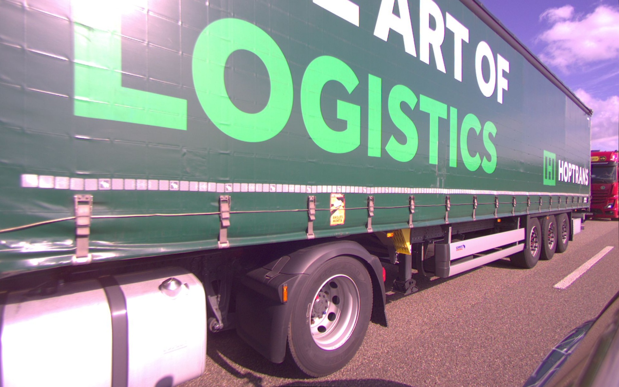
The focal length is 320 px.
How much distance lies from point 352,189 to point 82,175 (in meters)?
1.85

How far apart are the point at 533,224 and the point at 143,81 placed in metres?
6.95

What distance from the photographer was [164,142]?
5.66 feet

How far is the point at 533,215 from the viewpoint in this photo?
595 centimetres

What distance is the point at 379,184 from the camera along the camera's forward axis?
280 cm

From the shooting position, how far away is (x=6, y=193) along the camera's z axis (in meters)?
1.29

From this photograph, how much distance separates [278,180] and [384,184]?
1.09m

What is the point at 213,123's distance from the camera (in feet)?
6.18

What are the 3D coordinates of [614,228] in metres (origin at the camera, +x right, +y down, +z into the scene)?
(12.74, 1.52, 13.18)

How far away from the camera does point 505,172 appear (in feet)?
16.1

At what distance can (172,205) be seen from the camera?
5.78 ft

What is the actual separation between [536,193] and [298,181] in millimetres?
5792

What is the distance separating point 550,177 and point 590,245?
3.95 m

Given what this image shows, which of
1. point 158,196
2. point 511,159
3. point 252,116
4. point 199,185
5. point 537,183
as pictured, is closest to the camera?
point 158,196

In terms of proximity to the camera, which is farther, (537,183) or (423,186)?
(537,183)

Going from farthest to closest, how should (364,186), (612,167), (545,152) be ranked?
(612,167) → (545,152) → (364,186)

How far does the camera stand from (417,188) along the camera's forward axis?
3222 mm

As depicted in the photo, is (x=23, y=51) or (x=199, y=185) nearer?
(x=23, y=51)

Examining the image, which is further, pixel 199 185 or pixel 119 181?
pixel 199 185

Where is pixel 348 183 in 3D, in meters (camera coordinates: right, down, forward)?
(0.35, -0.05, 2.57)

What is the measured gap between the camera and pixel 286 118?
222cm

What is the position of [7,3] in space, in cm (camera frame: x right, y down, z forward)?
(-120, -72, 129)

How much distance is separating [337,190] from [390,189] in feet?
1.94
